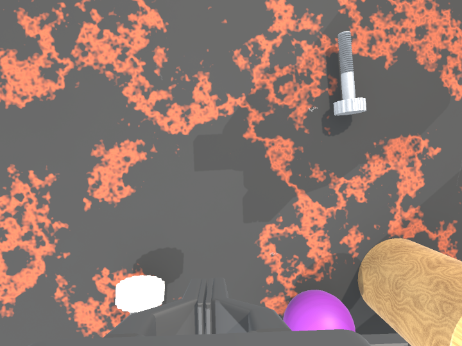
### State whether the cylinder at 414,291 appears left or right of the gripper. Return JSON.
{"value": "right"}

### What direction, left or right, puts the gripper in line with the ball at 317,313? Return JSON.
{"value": "right"}

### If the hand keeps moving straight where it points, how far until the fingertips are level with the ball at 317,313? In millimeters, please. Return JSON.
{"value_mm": 19}

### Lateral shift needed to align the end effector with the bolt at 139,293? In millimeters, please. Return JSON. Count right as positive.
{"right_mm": -41}

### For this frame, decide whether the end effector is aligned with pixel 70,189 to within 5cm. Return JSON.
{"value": false}

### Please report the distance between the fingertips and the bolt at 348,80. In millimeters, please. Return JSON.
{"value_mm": 151}

